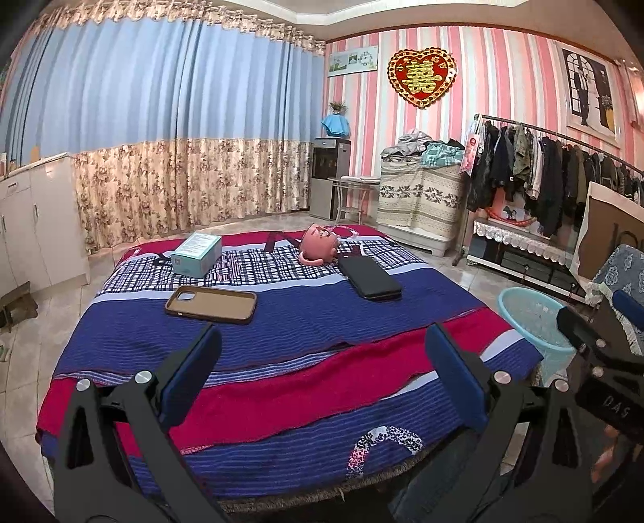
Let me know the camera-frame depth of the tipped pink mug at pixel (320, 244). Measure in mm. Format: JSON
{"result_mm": 524}

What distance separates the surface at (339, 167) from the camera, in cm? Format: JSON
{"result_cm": 287}

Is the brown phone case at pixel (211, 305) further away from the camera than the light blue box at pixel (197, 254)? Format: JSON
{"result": false}

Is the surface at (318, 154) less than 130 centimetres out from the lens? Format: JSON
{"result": false}

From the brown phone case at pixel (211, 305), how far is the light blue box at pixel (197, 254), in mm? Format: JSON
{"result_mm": 121}

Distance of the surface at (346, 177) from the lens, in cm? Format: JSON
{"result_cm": 269}

